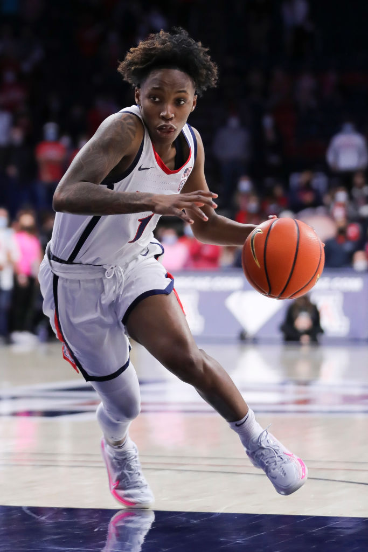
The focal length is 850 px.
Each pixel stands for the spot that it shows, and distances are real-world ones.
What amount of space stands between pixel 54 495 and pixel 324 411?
281 cm

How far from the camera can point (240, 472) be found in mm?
4129

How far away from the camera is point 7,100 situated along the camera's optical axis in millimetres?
16469

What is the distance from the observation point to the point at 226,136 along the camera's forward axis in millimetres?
15102

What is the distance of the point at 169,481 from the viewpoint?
13.0 ft

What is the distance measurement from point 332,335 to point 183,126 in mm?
7936

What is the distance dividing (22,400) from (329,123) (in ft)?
34.2

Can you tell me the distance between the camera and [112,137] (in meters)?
3.27

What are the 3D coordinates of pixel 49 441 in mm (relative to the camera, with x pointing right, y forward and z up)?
(-789, 4988, -972)

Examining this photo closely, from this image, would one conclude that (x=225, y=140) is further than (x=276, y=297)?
Yes

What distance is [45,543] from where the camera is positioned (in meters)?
2.92

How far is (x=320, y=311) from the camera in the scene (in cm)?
1116

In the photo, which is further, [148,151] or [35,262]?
[35,262]

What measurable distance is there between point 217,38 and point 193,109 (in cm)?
1414

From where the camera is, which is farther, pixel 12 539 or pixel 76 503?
pixel 76 503

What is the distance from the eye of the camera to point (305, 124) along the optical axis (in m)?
15.7

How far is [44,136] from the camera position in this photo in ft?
52.1

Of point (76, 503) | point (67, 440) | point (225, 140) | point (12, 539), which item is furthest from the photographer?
point (225, 140)

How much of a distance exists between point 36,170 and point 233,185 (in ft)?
11.8

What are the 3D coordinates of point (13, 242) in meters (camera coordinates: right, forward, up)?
(-2.43, 12.11, 0.47)

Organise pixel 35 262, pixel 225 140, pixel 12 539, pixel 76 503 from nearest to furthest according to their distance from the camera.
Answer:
pixel 12 539, pixel 76 503, pixel 35 262, pixel 225 140

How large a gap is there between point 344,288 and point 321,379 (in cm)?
346

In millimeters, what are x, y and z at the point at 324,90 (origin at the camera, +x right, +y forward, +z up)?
(2624, 15883, 3467)
